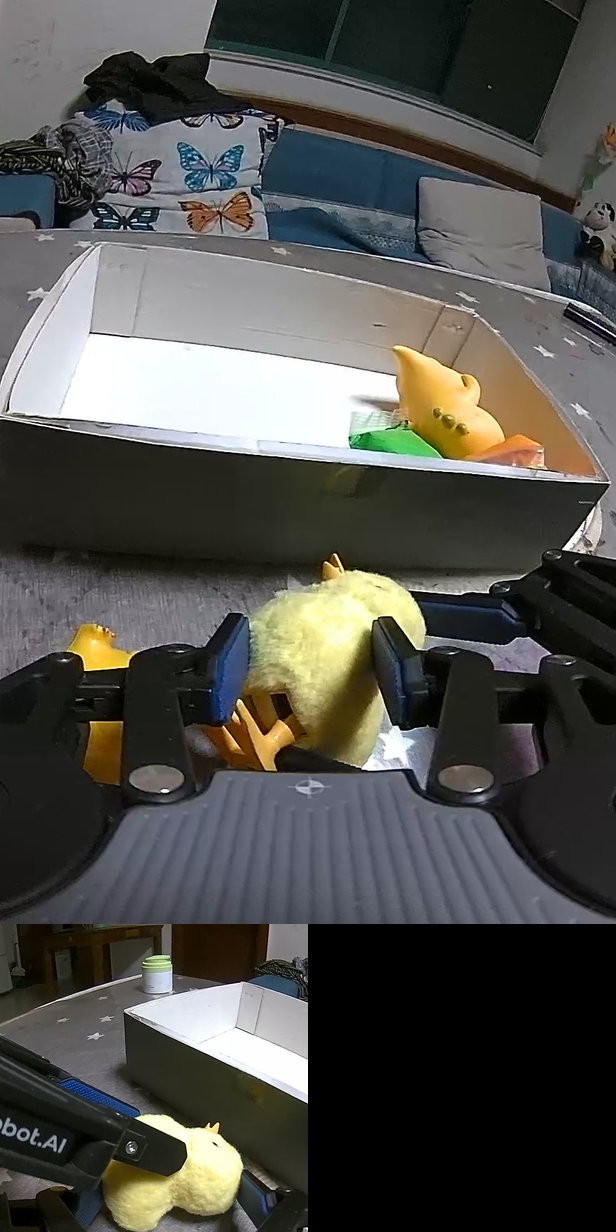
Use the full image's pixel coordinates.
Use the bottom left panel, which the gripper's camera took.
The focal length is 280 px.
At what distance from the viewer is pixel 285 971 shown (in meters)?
1.316

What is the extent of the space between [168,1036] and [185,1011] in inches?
4.17

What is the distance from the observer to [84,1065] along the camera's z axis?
1.027ft

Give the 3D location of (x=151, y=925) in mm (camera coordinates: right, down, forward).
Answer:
(-35, -1340, 2200)

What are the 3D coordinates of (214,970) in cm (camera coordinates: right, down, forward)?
(52.5, -96.6, 232.9)

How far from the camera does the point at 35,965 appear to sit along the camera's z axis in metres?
3.804

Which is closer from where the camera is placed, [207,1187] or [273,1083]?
[207,1187]

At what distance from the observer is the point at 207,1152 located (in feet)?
0.401

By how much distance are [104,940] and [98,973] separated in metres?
0.271

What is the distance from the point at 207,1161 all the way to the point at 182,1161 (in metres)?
0.011

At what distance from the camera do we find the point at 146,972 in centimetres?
54.0

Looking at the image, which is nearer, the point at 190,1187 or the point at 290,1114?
the point at 190,1187

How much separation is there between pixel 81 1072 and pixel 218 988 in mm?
184

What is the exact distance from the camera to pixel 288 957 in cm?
171.8

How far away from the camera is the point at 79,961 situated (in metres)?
3.626

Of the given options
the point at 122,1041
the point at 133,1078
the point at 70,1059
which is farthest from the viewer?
the point at 122,1041

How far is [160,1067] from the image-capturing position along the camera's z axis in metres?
0.227

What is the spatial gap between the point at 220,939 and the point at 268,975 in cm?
106.8

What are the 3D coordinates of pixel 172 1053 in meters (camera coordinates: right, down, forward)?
(0.013, -0.018, 0.207)

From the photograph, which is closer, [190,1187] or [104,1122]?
[104,1122]

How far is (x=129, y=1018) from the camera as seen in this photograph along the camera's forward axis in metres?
0.236

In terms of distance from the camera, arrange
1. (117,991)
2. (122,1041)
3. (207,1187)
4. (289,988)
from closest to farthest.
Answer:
(207,1187) < (122,1041) < (117,991) < (289,988)

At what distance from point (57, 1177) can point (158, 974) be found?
51.4 centimetres
